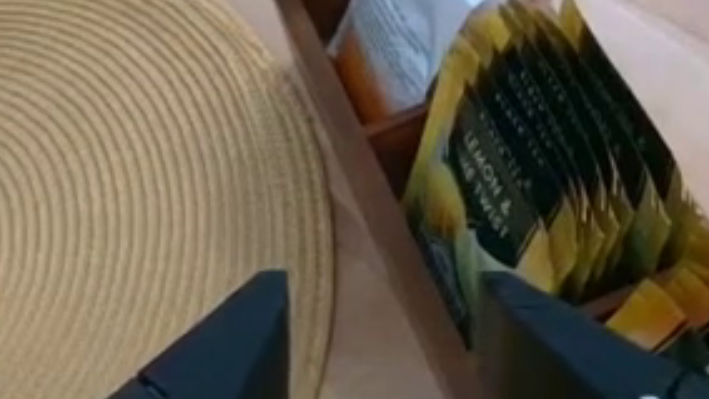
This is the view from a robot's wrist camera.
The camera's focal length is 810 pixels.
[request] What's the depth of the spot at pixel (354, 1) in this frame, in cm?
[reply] Estimated at 28.2 centimeters.
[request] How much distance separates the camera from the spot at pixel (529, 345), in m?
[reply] 0.088 meters.
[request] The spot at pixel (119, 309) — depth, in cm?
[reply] Close to 28.2 centimeters.
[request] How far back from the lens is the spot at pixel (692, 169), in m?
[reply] Depth: 0.275 meters.
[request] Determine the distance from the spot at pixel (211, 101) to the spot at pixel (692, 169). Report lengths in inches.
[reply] The distance is about 7.0 inches.
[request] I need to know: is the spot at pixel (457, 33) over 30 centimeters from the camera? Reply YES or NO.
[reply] NO
